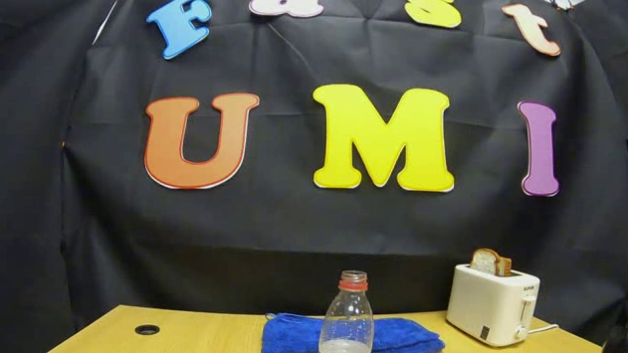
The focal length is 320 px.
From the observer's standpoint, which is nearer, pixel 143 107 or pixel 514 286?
pixel 514 286

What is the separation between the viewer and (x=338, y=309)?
0.894 feet

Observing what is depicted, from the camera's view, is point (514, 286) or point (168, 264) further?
point (168, 264)

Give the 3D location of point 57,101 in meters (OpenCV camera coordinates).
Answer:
(-0.665, -0.282, 0.638)

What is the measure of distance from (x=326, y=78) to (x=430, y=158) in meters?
0.319

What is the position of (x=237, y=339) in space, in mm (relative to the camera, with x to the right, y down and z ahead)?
(-134, 328, 486)

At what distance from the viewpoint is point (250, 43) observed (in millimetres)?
781

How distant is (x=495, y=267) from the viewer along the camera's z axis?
0.561 meters

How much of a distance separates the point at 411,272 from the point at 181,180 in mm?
573

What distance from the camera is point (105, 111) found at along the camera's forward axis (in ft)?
2.348

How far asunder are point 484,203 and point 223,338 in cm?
66.7

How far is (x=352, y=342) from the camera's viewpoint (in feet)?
0.845

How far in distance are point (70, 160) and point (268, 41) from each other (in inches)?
24.67

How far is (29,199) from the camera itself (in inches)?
20.68

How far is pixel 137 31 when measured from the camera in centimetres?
80.1

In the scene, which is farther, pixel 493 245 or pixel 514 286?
pixel 493 245

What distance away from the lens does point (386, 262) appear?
65.6 cm

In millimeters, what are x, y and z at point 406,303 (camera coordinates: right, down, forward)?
(225, 323, 663)

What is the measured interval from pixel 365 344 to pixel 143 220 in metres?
0.597

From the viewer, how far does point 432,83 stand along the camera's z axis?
0.750 m

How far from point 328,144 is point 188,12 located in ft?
2.221
